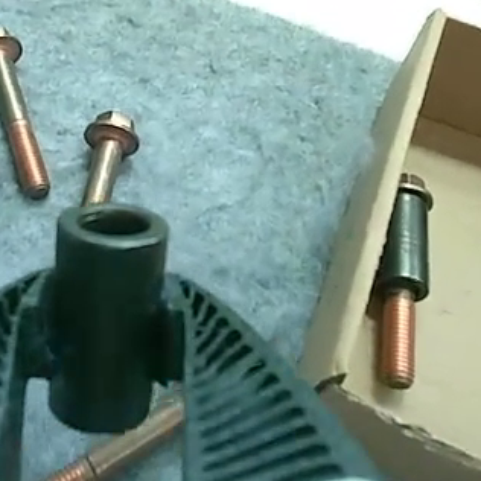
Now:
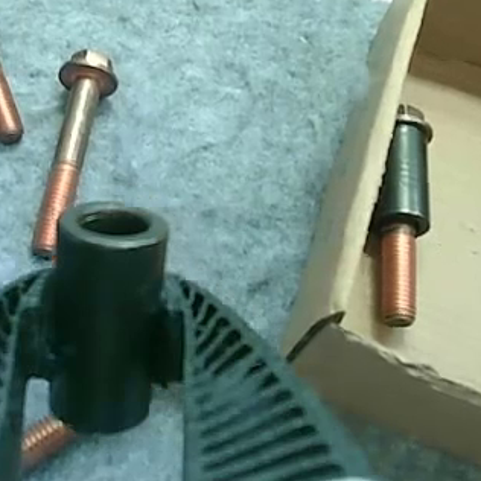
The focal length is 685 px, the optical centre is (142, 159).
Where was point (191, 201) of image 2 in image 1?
[205, 260]
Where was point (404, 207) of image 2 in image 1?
[405, 272]
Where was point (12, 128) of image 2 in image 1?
[40, 183]
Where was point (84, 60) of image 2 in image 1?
[108, 121]
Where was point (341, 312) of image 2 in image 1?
[343, 374]
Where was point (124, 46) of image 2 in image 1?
[145, 107]
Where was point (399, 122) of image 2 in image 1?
[402, 189]
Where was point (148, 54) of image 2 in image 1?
[167, 115]
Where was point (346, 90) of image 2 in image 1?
[352, 156]
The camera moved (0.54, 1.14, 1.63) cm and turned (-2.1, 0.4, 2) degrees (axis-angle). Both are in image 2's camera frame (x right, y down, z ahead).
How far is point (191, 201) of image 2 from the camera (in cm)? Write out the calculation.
Same point in image 1: (205, 260)
Lens distortion: small
With the camera's turn undone = (205, 260) rotated by (2.1, -0.4, -2) degrees = (203, 232)
Shift in y = 232 − 201 = 31 px
Pixels from centre = 232 − 159 = 73 px
Depth = (focal length × move down − pixels from centre × move ahead) ÷ shift = (685 × 1.14 − 73 × 1.63) ÷ 31 = (780.9 − 118.99) ÷ 31 = 661.91 ÷ 31 = 21.4 cm
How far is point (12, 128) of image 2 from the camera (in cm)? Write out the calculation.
Same point in image 1: (40, 183)
Lens distortion: small
With the camera's turn undone = (40, 183) rotated by (2.1, -0.4, -2) degrees = (36, 162)
Shift in y = 162 − 128 = 34 px
Pixels from centre = 162 − 159 = 3 px
Depth = (focal length × move down − pixels from centre × move ahead) ÷ shift = (685 × 1.14 − 3 × 1.63) ÷ 34 = (780.9 − 4.89) ÷ 34 = 776.01 ÷ 34 = 22.8 cm
